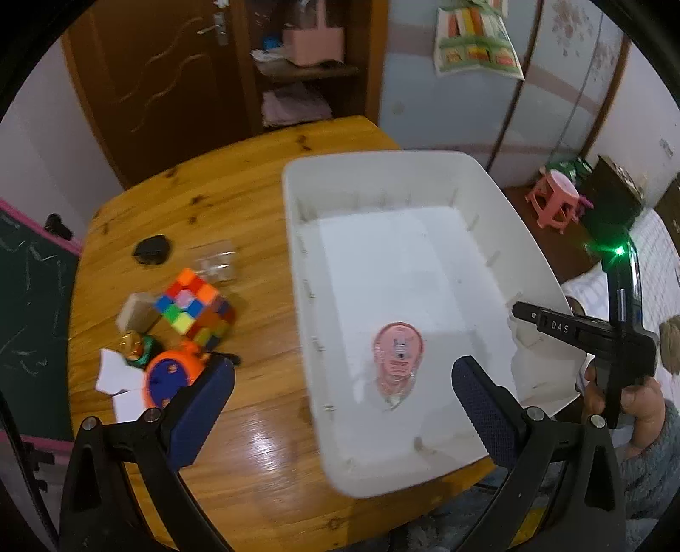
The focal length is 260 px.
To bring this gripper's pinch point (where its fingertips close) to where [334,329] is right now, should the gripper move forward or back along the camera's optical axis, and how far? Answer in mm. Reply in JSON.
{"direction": "forward", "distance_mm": 134}

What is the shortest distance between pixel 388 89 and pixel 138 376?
3.224 ft

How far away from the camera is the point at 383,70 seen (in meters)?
0.61

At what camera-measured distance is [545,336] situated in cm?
21.0

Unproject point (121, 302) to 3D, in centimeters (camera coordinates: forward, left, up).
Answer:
(27.8, 31.7, -2.7)

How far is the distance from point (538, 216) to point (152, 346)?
195.1cm

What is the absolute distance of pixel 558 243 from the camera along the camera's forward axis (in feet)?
4.03

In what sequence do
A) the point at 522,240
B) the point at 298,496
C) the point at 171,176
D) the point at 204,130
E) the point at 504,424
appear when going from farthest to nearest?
1. the point at 204,130
2. the point at 171,176
3. the point at 522,240
4. the point at 298,496
5. the point at 504,424

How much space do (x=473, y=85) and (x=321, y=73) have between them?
0.62 m

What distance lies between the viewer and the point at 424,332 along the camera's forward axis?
264mm

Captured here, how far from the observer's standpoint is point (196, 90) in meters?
0.89

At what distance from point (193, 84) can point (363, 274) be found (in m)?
1.35

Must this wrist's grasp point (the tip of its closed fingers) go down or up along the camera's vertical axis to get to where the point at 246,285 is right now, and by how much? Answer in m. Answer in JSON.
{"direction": "up", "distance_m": 0.033}

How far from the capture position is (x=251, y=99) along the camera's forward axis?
1.06m

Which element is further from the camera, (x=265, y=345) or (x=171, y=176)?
(x=171, y=176)

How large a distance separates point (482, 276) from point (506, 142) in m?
1.31

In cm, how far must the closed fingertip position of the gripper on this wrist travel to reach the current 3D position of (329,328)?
13.6

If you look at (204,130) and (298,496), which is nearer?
(298,496)

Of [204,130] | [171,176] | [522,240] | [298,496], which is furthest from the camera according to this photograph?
[204,130]

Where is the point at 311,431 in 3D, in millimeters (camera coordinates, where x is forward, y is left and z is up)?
(218, 27, -139)

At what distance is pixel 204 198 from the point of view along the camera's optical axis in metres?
0.37

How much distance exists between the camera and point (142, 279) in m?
0.30

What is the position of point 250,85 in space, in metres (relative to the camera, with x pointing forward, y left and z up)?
(0.985, 0.456, 1.008)

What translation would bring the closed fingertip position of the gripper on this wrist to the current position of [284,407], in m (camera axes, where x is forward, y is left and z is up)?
(0.098, 0.054, -0.084)

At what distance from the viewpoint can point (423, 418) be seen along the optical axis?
219 millimetres

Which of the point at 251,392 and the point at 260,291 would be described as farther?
the point at 260,291

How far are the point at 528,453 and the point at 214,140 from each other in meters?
1.61
